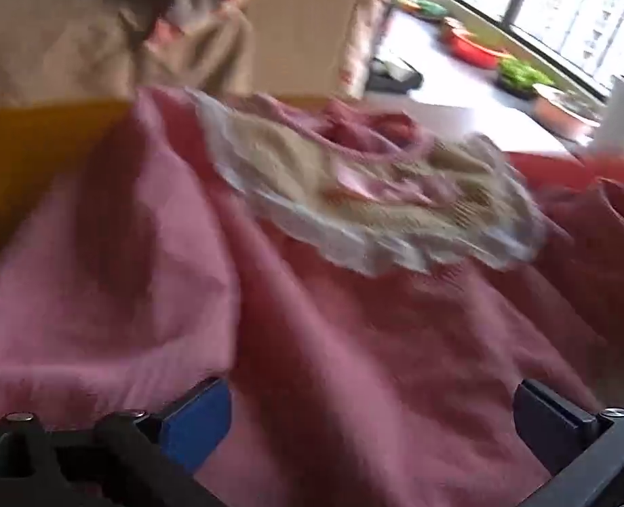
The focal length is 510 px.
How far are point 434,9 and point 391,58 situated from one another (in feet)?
5.320

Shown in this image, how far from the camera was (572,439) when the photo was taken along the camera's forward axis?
100 millimetres

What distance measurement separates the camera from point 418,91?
2019 millimetres

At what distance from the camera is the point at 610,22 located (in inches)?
83.71

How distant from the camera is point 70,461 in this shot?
0.266ft

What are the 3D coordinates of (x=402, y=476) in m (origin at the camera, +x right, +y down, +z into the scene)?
(0.030, 0.078, 0.163)

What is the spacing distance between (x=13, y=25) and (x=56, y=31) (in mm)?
83

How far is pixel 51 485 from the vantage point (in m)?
0.067

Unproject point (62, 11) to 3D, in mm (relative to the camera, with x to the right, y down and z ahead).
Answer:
(-434, -404, 713)

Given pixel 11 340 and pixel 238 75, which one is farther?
pixel 238 75

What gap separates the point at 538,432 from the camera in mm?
116

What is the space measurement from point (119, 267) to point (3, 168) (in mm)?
118

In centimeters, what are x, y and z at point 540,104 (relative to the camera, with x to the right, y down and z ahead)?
(109.7, -73.5, 221.8)

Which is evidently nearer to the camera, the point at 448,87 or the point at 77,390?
the point at 77,390

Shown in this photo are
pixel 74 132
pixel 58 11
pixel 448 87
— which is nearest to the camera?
pixel 74 132

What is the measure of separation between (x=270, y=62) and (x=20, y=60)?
46.5 cm

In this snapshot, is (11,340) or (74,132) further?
(74,132)

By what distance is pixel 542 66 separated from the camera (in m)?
2.506

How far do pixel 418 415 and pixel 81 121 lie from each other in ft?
0.875

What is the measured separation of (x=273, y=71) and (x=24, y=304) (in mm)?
819

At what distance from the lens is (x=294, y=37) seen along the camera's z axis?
0.876 m

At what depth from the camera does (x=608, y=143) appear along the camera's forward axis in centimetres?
175.7

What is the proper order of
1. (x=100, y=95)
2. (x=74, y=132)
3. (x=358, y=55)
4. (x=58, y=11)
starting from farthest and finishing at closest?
(x=358, y=55), (x=100, y=95), (x=58, y=11), (x=74, y=132)
